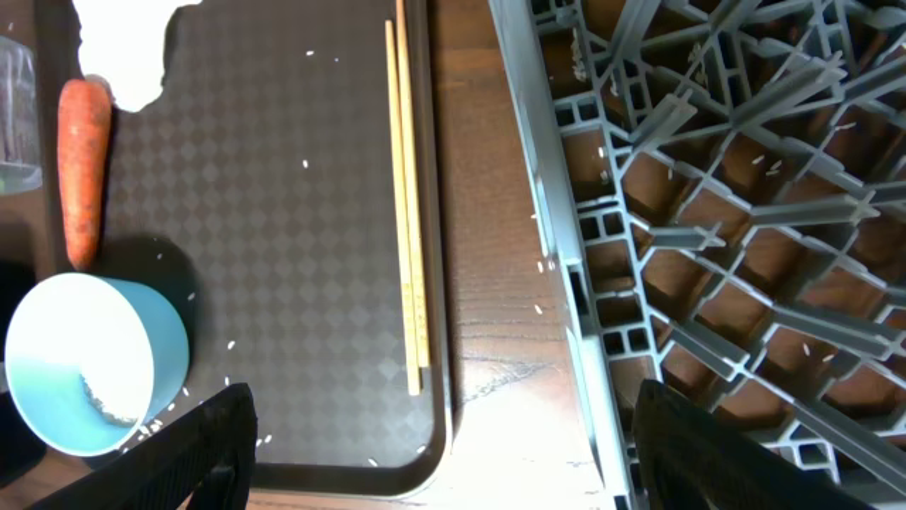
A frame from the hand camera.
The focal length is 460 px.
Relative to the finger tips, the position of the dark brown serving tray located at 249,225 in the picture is higher.
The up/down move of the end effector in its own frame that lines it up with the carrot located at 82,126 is 1.9 cm up.
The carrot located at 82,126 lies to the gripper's left.
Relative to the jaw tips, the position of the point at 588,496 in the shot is lower.
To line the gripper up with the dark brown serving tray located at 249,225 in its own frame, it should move 14.0 cm left and 4.5 cm down.
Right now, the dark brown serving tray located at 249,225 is 26.9 cm from the gripper tips.
